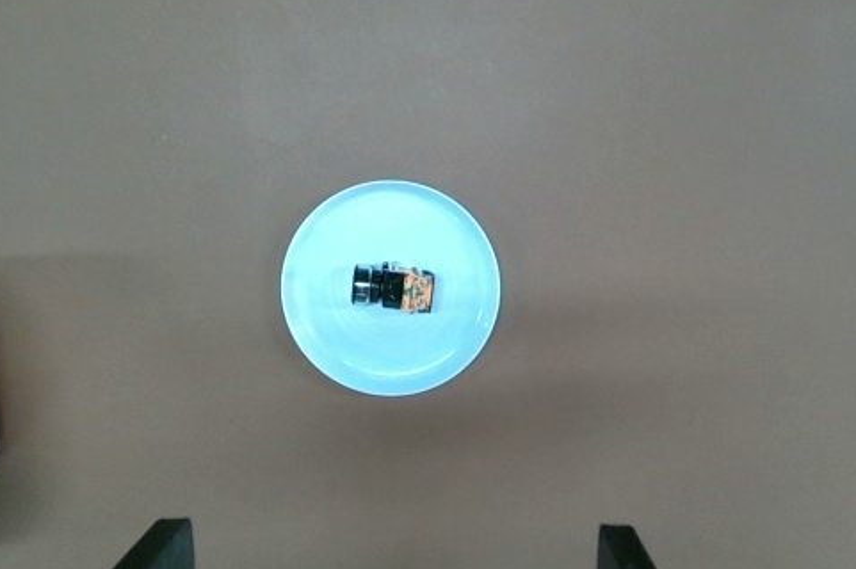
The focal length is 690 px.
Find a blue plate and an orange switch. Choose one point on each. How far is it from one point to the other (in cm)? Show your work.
Blue plate: at (388, 351), depth: about 60.5 cm
Orange switch: at (392, 290), depth: about 57.2 cm
Offset in the image plane: about 5.3 cm
Depth offset = 60.5 - 57.2 = 3.3 cm
Distance = sqrt(offset in the image plane^2 + depth offset^2) = sqrt(5.3^2 + 3.3^2) = 6.2 cm
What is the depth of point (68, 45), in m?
0.557
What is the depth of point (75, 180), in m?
0.575
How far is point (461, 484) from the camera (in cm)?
63.2
